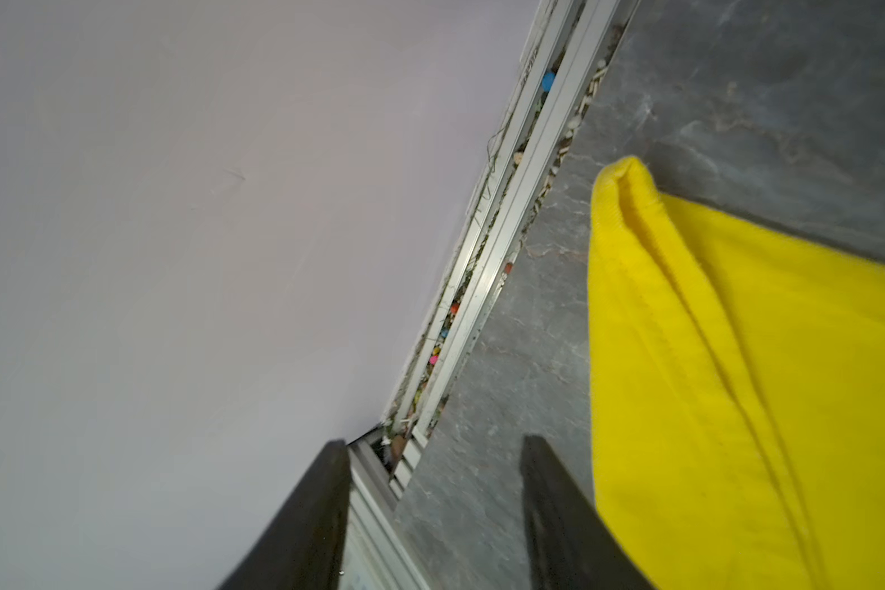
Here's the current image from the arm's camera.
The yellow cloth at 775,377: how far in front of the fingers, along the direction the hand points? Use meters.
Approximately 0.046 m.
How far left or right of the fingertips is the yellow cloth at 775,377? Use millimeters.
135 mm to the right.
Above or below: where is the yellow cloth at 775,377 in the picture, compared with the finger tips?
Above.
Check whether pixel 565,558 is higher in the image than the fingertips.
No.
